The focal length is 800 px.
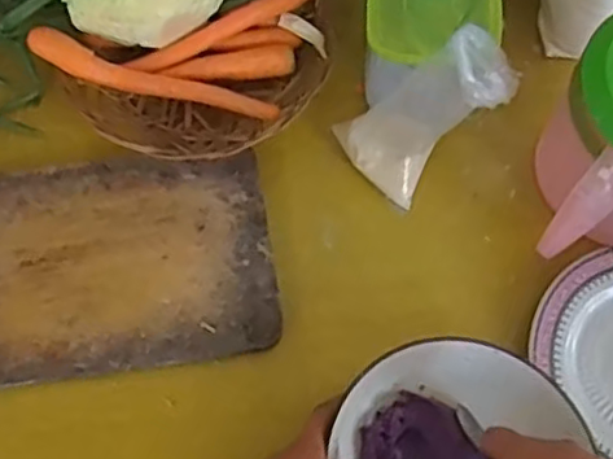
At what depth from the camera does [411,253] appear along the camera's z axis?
63.3 cm

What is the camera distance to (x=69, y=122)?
663 millimetres

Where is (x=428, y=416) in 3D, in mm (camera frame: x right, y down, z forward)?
(82, 127, 560)

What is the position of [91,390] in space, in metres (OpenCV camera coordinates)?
(-0.155, 0.116, 0.571)

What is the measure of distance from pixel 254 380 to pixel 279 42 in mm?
277

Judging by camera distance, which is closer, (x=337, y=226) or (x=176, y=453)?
(x=176, y=453)

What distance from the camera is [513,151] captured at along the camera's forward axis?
2.184ft

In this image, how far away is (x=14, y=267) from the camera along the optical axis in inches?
23.31

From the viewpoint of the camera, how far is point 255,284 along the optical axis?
599mm

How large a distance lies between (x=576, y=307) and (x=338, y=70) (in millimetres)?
264

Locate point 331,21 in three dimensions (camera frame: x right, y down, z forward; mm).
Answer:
(21, -174, 663)

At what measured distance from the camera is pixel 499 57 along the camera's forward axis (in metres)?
0.559

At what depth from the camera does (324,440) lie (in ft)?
1.722

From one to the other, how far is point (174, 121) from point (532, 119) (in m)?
0.296

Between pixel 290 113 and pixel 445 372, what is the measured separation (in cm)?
22.5

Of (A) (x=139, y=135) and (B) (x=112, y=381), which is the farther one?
(A) (x=139, y=135)

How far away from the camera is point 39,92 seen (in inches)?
26.18

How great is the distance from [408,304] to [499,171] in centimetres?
13.7

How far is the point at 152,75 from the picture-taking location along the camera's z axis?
639 mm

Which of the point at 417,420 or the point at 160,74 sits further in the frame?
the point at 160,74

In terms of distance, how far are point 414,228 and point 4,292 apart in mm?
319
